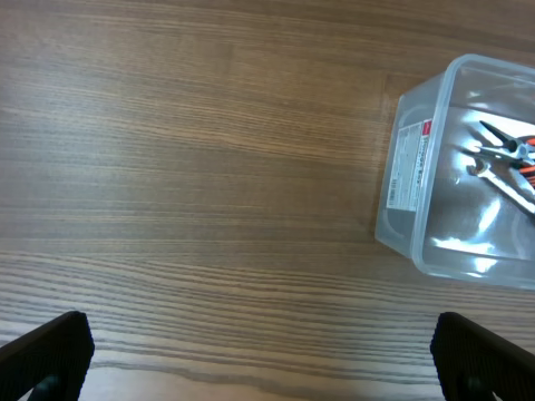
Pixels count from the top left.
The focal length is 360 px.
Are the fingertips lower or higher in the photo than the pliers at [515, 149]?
lower
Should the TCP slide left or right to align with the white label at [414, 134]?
right
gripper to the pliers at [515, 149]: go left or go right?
right
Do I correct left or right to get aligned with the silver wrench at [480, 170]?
right
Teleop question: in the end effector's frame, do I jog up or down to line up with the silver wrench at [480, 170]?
down
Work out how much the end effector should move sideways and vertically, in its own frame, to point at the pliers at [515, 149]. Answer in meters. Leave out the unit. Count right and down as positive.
[+0.288, +0.055]
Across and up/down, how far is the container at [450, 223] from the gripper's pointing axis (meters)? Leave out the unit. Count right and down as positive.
[+0.211, +0.129]
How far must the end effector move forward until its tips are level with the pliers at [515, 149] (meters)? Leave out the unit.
0.326
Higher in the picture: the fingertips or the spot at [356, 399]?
the fingertips
